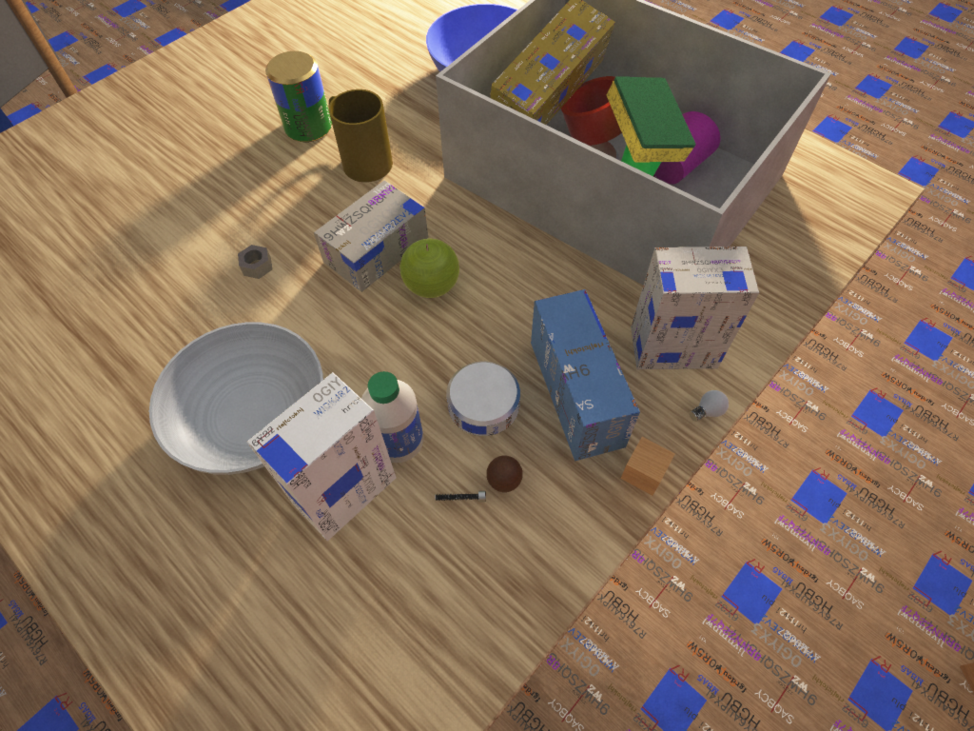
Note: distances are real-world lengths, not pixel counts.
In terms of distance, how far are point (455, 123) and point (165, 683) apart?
727 mm

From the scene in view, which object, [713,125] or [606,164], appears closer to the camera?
[606,164]

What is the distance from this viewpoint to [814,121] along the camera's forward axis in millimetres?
2270

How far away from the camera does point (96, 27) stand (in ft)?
8.497

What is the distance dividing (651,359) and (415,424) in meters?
0.294

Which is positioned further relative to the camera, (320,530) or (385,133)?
(385,133)

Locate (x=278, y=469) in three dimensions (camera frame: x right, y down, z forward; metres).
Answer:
(-0.181, 0.090, 0.584)

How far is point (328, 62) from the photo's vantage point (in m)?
1.146

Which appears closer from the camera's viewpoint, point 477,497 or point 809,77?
point 477,497

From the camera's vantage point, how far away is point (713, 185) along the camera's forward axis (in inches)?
38.69

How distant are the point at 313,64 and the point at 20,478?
65.7 centimetres

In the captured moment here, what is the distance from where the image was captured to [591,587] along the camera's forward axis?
69.1 cm

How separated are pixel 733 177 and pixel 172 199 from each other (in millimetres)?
822

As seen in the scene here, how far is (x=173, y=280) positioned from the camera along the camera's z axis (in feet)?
2.968

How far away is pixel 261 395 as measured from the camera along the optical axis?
807 mm

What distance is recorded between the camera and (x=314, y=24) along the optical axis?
1203 mm

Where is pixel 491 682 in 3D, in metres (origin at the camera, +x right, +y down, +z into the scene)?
(0.004, 0.304, 0.646)
